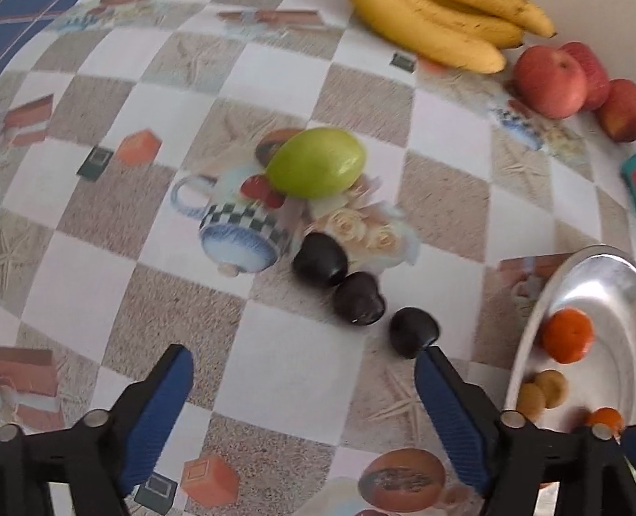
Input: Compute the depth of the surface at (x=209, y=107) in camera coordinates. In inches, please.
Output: Approx. 8.2 inches
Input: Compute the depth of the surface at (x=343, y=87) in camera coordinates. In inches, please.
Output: Approx. 8.9 inches
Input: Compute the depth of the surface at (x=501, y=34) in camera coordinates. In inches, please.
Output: Approx. 9.5 inches
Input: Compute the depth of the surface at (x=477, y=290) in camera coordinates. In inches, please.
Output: Approx. 7.8 inches
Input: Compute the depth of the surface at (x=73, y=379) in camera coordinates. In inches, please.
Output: Approx. 5.8 inches
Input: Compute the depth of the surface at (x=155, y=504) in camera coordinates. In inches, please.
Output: Approx. 5.3 inches
